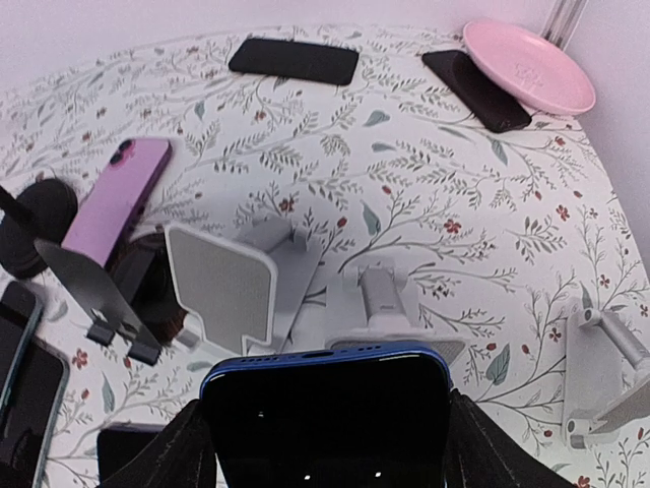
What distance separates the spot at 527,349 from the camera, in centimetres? 22.9 cm
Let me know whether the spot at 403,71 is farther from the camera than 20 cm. yes
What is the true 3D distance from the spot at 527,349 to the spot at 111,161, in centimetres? 40.9 cm
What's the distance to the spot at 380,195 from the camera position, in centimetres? 28.8 cm
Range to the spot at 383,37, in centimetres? 40.2 cm
